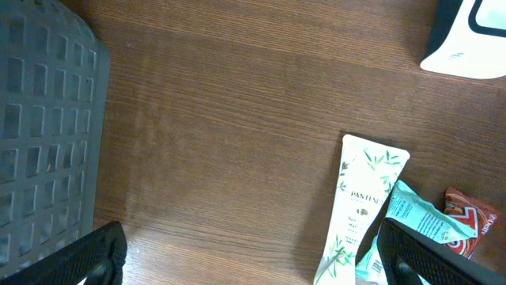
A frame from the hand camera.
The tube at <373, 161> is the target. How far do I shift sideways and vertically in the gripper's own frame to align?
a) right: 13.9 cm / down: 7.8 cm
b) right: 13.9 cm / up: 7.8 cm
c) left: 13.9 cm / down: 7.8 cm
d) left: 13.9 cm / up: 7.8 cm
a)
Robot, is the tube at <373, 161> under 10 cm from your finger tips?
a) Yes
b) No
b)
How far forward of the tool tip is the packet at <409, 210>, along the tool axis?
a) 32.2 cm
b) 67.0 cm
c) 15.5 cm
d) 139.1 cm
c)
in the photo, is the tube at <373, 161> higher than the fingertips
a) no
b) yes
b)
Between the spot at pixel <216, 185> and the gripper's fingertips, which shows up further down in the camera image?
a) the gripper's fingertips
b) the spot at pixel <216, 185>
a)
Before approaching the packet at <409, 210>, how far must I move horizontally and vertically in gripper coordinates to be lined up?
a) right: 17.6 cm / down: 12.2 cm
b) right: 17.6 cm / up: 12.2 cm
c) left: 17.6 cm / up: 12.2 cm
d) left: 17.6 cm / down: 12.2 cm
a)
